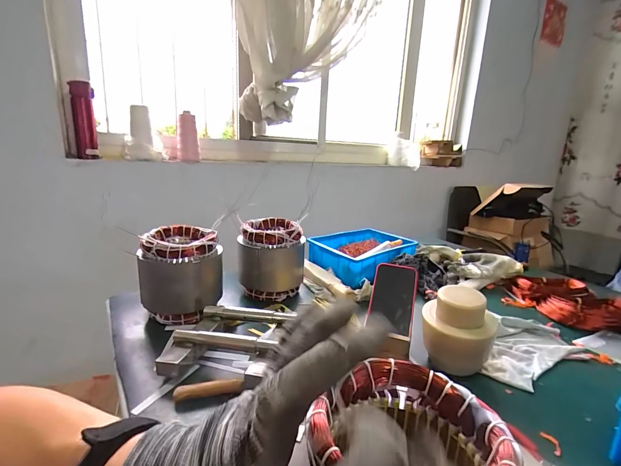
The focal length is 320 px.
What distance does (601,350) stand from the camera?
612 millimetres

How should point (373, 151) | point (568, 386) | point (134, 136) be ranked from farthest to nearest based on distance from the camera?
point (373, 151)
point (134, 136)
point (568, 386)

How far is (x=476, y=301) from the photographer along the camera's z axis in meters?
0.497

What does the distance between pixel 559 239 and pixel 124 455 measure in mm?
2480

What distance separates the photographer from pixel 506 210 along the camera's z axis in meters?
1.891

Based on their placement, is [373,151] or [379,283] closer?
[379,283]

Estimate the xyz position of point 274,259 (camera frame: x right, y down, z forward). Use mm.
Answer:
(-79, 59, 701)

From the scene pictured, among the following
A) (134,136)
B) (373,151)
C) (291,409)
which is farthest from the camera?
(373,151)

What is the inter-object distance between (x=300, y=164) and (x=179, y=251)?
869mm

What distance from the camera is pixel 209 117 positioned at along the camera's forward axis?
1623 mm

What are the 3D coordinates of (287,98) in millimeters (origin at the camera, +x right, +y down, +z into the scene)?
(-80, -480, 1145)

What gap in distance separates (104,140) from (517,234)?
183.5 cm

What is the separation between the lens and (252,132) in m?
1.268

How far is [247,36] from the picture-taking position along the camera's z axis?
0.972 m

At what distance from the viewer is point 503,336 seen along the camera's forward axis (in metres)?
0.623

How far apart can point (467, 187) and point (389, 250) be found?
1.350 m

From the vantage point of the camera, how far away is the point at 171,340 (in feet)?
1.670

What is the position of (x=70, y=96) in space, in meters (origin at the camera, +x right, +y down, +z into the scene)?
(-0.686, -0.390, 0.916)

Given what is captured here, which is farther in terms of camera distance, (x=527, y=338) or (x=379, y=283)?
(x=379, y=283)

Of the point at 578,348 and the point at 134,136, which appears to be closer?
the point at 578,348

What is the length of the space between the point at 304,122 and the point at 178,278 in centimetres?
99.2

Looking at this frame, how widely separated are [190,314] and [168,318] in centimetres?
4.0

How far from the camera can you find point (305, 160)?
1430mm
